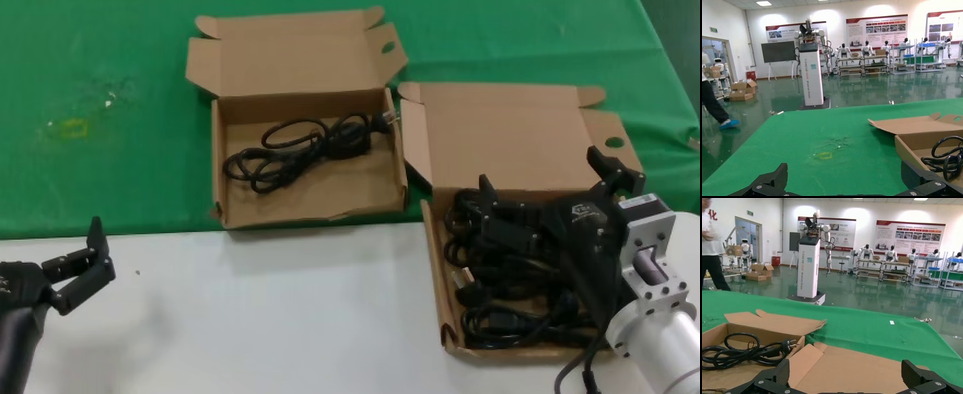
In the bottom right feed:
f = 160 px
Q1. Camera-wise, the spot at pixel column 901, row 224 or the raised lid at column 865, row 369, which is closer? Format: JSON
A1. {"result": "raised lid at column 865, row 369"}

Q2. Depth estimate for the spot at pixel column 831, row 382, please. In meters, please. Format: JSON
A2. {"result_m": 0.33}

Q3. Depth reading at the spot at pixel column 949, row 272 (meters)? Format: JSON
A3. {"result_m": 4.96}

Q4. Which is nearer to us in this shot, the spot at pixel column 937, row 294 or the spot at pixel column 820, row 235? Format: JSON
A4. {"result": "spot at pixel column 820, row 235"}

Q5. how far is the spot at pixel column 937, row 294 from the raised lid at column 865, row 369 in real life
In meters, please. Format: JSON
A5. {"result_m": 5.10}

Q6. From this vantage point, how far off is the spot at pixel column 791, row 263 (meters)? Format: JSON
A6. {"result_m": 6.82}

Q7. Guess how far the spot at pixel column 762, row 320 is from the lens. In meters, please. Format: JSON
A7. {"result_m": 0.59}

